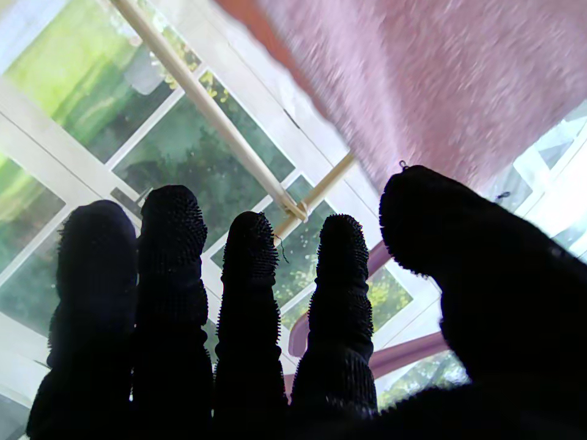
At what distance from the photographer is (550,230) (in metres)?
0.747

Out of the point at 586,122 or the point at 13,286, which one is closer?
the point at 13,286

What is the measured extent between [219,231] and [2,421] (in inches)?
20.71

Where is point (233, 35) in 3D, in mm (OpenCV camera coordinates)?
(-90, -275, 490)

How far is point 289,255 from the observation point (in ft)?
1.999

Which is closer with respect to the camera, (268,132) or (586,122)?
(268,132)

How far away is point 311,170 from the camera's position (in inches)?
22.73

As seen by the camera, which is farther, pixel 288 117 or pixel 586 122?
pixel 586 122

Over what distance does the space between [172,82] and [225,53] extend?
0.302 ft

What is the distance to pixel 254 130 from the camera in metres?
0.545

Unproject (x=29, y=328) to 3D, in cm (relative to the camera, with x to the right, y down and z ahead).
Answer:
(-44.4, 18.3, 51.0)

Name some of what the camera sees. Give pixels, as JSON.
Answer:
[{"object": "towel", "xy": [455, 79]}]

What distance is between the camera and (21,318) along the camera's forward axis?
50.2 centimetres

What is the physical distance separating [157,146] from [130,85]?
0.306 ft

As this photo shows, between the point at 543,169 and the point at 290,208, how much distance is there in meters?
0.617

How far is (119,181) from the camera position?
495 mm

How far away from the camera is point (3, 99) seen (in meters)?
0.418

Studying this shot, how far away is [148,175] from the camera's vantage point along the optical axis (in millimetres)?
503
